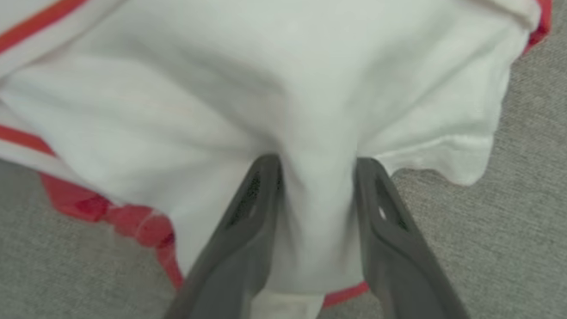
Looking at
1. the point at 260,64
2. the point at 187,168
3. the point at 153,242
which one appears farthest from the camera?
the point at 153,242

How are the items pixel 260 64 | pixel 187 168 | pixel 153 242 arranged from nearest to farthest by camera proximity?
pixel 260 64, pixel 187 168, pixel 153 242

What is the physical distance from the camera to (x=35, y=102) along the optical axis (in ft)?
0.316

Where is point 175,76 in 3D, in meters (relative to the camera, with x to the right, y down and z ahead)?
(-0.024, -0.018, 0.093)

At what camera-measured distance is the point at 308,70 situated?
82mm

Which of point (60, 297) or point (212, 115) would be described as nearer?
point (212, 115)

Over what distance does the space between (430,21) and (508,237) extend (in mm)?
87

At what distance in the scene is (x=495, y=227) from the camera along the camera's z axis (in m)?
0.139

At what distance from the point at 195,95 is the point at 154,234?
0.172 feet

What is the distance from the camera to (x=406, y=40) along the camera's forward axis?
8.9 centimetres

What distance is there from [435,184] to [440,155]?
0.026m

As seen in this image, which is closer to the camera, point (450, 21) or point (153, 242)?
point (450, 21)

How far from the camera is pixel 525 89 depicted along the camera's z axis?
13.8 cm

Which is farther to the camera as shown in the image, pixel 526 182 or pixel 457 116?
pixel 526 182

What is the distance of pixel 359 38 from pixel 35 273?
126 mm

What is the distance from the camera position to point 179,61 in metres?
0.089

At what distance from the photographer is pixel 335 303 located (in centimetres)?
13.9

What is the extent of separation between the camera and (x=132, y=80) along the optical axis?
0.095 metres

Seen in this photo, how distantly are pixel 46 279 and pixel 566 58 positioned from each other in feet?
0.621

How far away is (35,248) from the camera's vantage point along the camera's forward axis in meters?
0.139

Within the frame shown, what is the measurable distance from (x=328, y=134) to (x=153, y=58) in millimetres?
41

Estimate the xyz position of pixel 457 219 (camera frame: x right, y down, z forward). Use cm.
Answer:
(5.8, 2.0, 13.9)

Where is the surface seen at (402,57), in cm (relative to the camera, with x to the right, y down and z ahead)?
(2.6, -2.3, 9.1)
